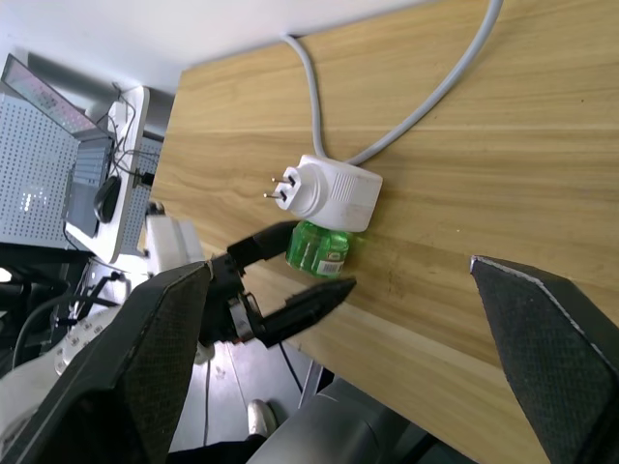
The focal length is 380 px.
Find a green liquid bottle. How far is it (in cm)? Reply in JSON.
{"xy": [316, 251], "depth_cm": 27.2}
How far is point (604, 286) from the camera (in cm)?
18.3
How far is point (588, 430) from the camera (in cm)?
6.3
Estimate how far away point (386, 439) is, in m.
0.390
